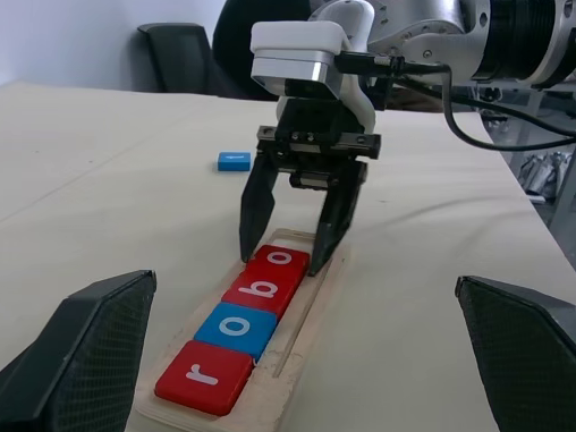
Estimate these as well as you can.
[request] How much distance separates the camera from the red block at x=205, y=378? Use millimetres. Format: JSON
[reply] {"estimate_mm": 186}
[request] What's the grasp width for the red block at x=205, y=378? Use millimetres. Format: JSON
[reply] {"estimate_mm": 33}
